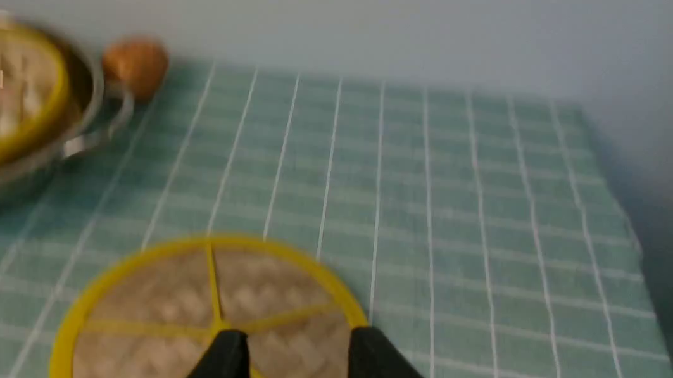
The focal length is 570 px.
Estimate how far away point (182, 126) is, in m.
0.532
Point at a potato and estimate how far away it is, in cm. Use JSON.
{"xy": [133, 60], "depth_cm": 51.3}
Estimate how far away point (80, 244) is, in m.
0.436
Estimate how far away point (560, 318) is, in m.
0.425
